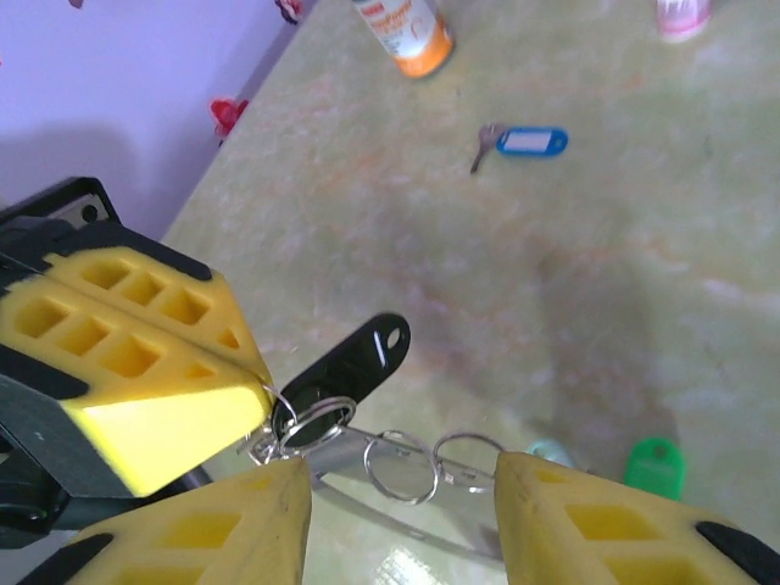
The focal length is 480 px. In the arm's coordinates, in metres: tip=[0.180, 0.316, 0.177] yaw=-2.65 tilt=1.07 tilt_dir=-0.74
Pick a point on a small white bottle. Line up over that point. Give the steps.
Small white bottle: at (680, 21)
Spot straight below the gripper: (597, 529)
Error right in the picture ≈ 0.115 m
Error up in the picture ≈ 0.263 m
Picture right, in the arm's axes = (cos(yaw), sin(yaw)) = (cos(-2.65), sin(-2.65)) = (-0.882, -0.472)
Picture up, in the arm's axes = (-sin(yaw), cos(yaw)) = (0.472, -0.882)
Move = error right · picture right + error up · picture up = 0.115 · (-0.882, -0.472) + 0.263 · (0.472, -0.882) = (0.023, -0.286) m
New position = tip + move = (0.180, 0.316) + (0.023, -0.286) = (0.203, 0.030) m
Distance to move = √(0.023² + (-0.286)²) = 0.287 m
Lined up already (within 0.02 m)? 0.287 ≥ 0.02, so no
